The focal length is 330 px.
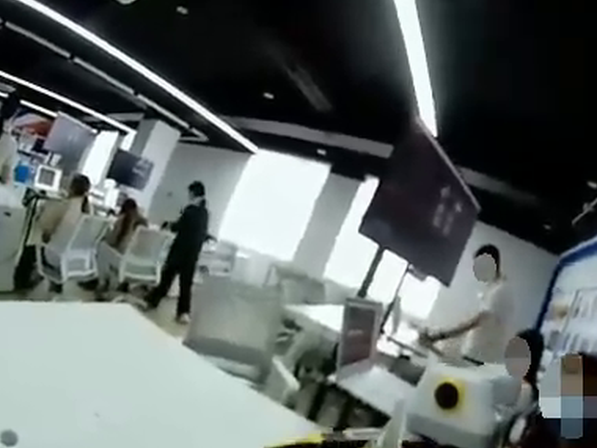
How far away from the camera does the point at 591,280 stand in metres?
2.181

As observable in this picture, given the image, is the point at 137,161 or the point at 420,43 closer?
the point at 420,43

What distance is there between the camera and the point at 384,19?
2.169 meters

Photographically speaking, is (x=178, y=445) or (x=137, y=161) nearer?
(x=178, y=445)

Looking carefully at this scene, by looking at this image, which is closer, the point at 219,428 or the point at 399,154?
the point at 219,428

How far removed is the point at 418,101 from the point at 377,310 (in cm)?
176.1

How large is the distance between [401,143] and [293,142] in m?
4.606

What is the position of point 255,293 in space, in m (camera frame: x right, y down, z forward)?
(-0.224, 0.341, 1.661)

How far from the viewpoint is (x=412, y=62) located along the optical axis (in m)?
1.842

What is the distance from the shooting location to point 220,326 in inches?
60.71

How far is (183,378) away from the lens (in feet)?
2.575

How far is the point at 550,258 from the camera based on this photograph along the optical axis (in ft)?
11.618

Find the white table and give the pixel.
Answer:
(60, 437)

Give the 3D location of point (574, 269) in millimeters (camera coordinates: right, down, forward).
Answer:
(3049, 358, 2769)

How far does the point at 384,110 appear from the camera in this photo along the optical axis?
3.516 m

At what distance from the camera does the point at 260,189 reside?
5.704 meters

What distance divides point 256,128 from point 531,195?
3853 millimetres

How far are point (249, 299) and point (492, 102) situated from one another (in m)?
2.454
